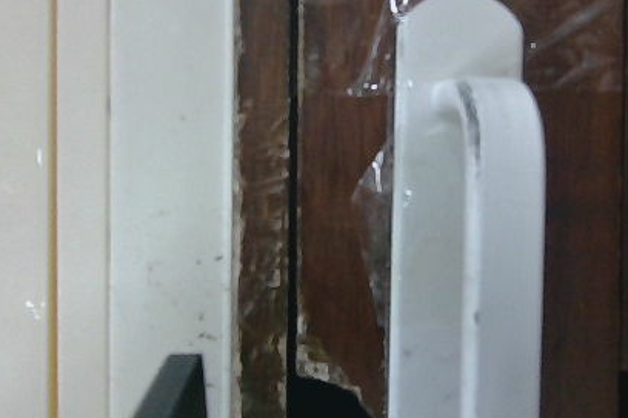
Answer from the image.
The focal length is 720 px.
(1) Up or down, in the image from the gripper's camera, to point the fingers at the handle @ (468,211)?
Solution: Up
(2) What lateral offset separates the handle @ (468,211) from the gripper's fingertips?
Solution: Right by 0.008 m
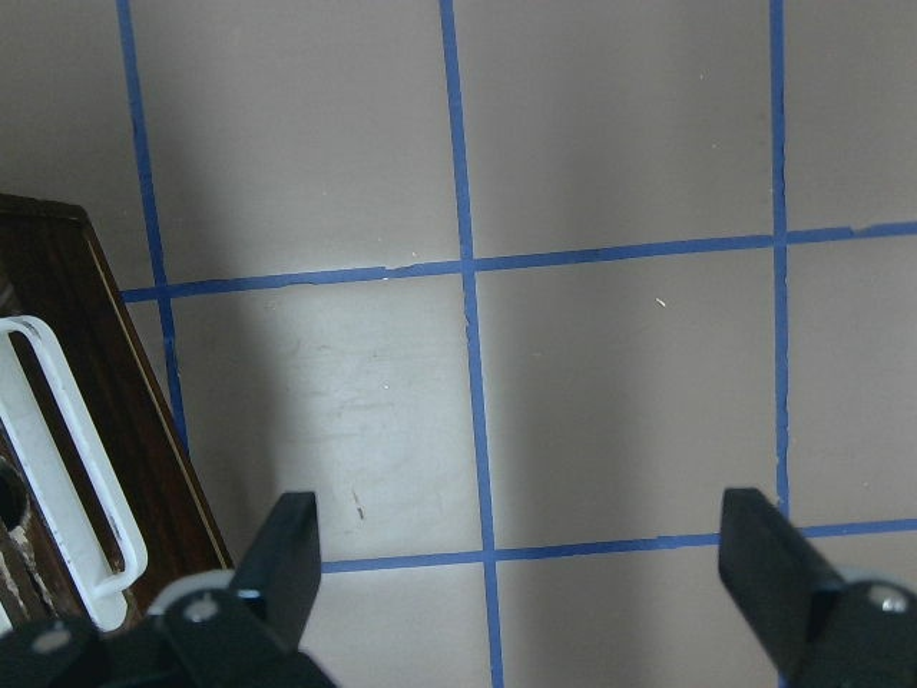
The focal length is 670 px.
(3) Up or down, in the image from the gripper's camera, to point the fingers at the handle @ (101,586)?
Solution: Down
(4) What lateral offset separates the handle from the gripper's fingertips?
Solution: Left by 0.222 m
